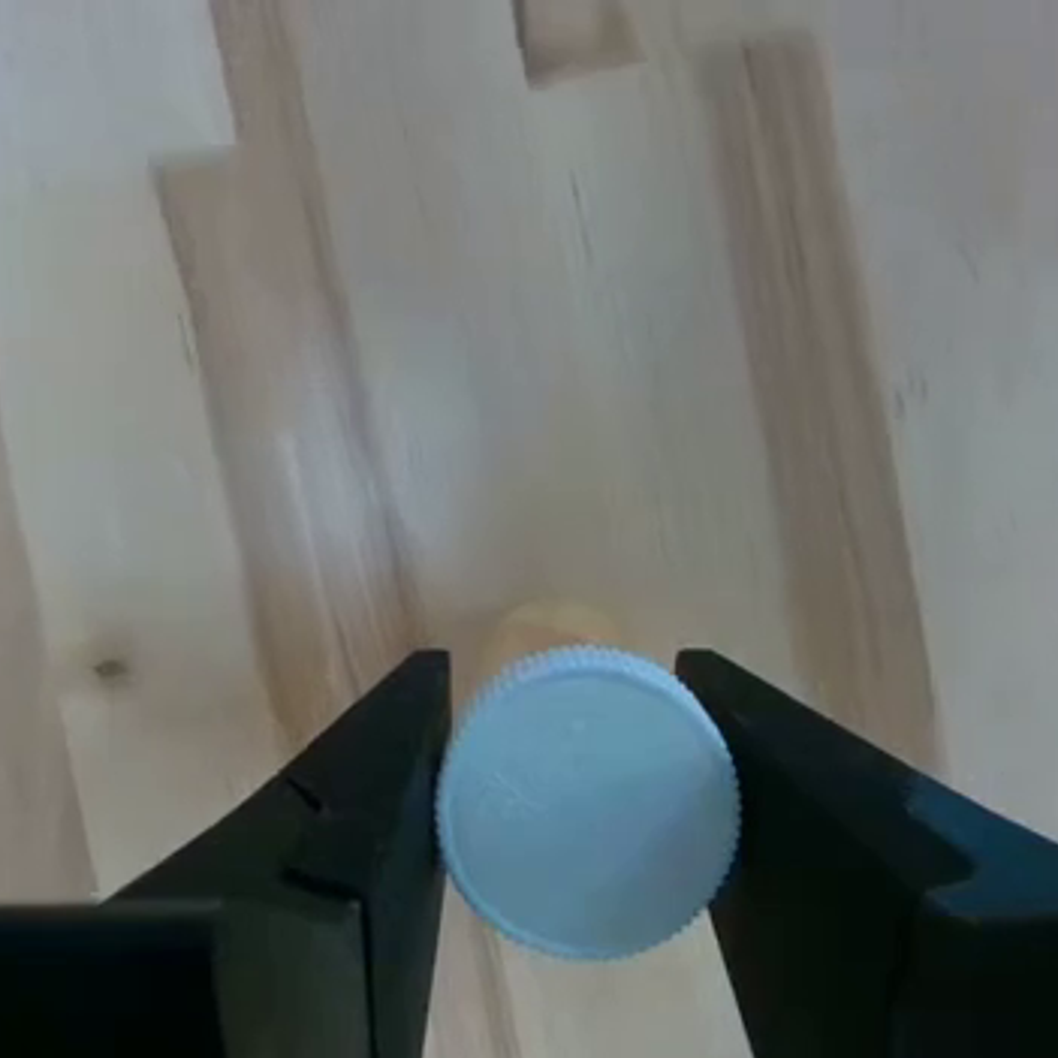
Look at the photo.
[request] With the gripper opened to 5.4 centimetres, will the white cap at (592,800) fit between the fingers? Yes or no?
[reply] yes
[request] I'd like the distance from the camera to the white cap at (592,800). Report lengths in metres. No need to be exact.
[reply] Somewhere near 0.08 metres.
